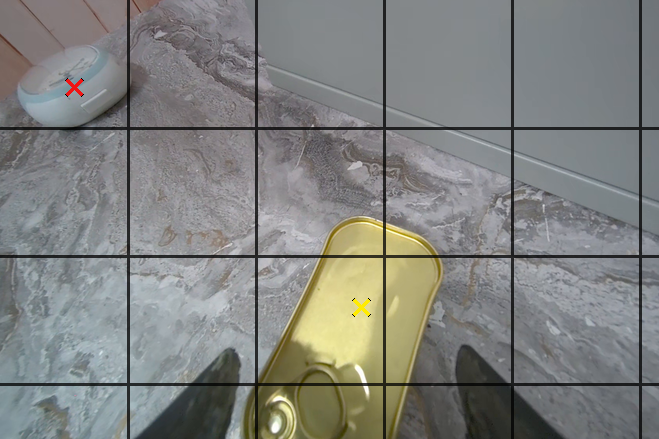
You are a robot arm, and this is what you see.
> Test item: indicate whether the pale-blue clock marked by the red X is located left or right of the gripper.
Left, I think.
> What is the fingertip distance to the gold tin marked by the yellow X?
The gold tin marked by the yellow X is 0.022 m away.
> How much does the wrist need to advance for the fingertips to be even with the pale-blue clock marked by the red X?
Approximately 0.239 m.
